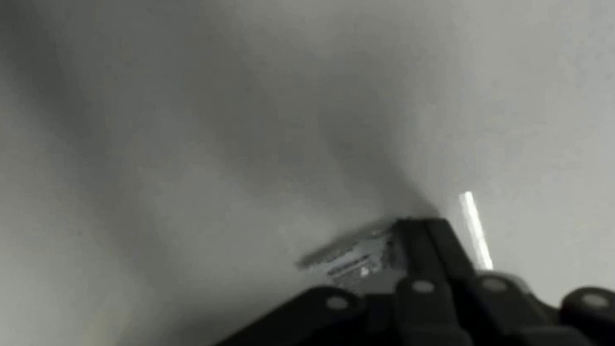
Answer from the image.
1. Compute the depth of point (588, 280) in camera coordinates.
1. 35 centimeters 2. 71 centimeters 3. 144 centimeters 4. 17 centimeters
4. 17 centimeters
2. Compute the depth of point (232, 187) in camera coordinates.
1. 17 centimeters 2. 32 centimeters
1. 17 centimeters
3. Compute the depth of point (612, 42) in camera coordinates.
1. 6 centimeters 2. 14 centimeters
2. 14 centimeters
4. Compute the depth of point (172, 253) in camera coordinates.
1. 32 centimeters 2. 54 centimeters 3. 19 centimeters
3. 19 centimeters
5. Compute the depth of point (13, 317) in camera coordinates.
1. 5 centimeters 2. 10 centimeters 3. 21 centimeters 4. 44 centimeters
3. 21 centimeters
6. Compute the depth of point (262, 230) in camera coordinates.
1. 8 centimeters 2. 18 centimeters 3. 2 centimeters 4. 4 centimeters
2. 18 centimeters
7. Estimate, in the real 3D scene, the distance from point (232, 187) to point (612, 42).
1. 5 centimeters 2. 1 centimeter 3. 2 centimeters 4. 10 centimeters
4. 10 centimeters
